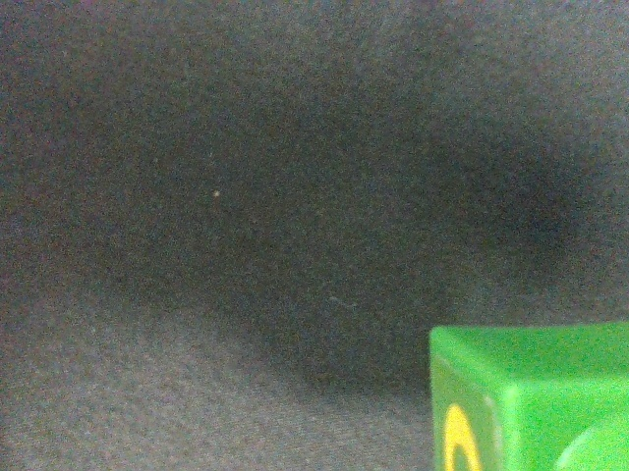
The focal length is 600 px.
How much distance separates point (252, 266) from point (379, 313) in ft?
0.098

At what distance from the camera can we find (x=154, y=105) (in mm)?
131

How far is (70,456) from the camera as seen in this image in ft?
0.435

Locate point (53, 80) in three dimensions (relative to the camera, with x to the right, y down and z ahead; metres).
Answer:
(-0.057, -0.034, 0.131)

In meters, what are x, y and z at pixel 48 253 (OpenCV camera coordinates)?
(-0.058, 0.004, 0.132)

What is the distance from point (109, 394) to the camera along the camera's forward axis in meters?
0.132

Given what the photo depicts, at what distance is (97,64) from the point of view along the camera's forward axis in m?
0.131

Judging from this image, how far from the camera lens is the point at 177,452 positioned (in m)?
0.132

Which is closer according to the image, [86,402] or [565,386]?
[565,386]

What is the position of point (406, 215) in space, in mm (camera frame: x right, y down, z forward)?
(20, -5, 130)

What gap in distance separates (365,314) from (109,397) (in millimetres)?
59

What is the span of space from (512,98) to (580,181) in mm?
23

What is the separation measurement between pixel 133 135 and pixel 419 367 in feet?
0.264

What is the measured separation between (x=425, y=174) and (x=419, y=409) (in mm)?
51

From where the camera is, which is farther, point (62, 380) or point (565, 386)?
point (62, 380)

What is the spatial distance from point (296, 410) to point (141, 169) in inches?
2.48

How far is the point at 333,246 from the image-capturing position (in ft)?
0.428

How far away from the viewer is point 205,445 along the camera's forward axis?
13.2 centimetres

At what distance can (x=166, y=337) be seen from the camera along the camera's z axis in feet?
0.432

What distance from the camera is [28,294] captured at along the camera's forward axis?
0.434 ft

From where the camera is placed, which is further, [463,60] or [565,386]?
[463,60]
